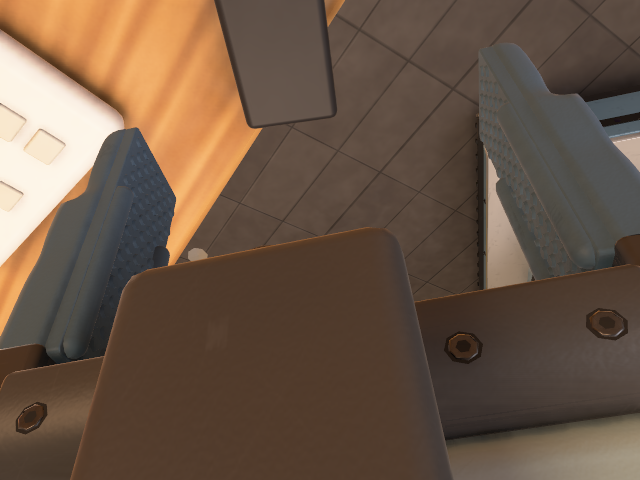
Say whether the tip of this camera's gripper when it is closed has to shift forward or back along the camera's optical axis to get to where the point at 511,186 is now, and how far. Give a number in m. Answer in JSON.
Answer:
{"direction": "back", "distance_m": 0.022}

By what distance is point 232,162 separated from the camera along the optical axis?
0.304 m

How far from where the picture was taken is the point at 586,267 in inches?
3.53

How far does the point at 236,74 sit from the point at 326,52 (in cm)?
4.1

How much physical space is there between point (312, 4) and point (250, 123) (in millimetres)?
64

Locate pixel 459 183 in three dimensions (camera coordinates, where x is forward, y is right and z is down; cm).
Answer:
(128.3, 33.6, -13.6)

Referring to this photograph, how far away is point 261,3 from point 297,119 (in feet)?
0.185

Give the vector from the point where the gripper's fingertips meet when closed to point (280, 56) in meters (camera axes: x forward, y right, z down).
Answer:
(0.078, -0.015, -0.048)

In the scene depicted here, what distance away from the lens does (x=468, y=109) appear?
3.738ft

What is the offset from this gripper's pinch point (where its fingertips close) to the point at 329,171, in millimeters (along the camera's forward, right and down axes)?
(1084, 24, -127)

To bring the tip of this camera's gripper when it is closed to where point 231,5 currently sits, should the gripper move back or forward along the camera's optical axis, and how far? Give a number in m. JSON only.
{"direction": "forward", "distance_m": 0.062}

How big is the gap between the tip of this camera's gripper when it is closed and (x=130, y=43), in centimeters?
14.3

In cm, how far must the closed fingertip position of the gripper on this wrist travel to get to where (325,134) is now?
103.1

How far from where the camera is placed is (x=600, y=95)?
106.8 cm

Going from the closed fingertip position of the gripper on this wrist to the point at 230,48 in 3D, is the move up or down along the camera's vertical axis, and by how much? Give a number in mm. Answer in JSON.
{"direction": "up", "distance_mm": 51}

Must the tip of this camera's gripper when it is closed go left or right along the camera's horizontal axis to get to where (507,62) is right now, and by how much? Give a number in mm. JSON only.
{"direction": "right", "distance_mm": 48}

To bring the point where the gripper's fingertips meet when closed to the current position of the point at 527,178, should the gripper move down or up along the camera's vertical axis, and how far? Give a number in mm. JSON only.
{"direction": "down", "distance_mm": 19}

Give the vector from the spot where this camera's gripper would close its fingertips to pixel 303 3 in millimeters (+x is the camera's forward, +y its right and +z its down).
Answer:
(63, -5, -65)

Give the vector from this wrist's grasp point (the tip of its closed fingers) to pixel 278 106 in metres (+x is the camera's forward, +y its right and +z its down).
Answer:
(0.095, -0.017, -0.031)

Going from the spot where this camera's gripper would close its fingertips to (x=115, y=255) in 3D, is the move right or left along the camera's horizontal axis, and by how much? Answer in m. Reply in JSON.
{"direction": "left", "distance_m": 0.044}
